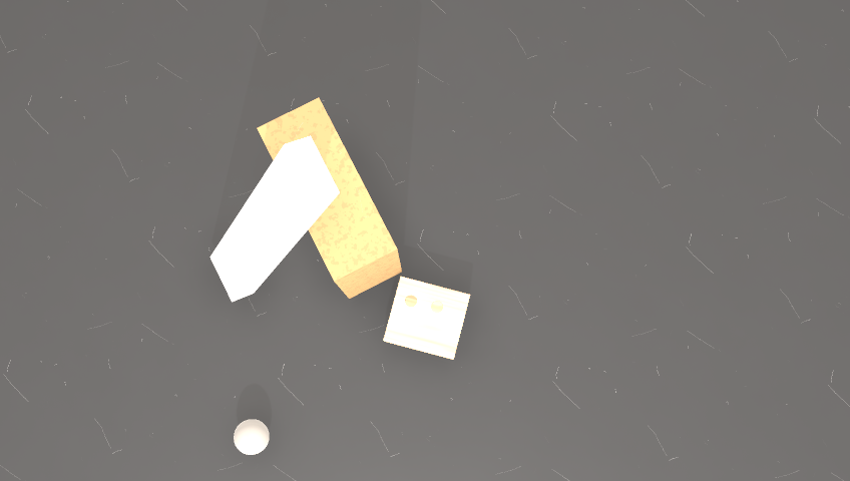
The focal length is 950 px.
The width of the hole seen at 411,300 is 1.0 cm.
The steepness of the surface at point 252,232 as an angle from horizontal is 62°.
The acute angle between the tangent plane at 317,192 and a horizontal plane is 28°.
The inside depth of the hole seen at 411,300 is 0.8 cm.
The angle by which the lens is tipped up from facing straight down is 9°.
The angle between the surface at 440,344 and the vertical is 90°.
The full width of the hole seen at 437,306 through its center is 1.0 cm.
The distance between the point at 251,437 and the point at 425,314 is 17.6 cm.
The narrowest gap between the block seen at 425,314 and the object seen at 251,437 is 12.1 cm.
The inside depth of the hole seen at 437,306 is 0.4 cm.
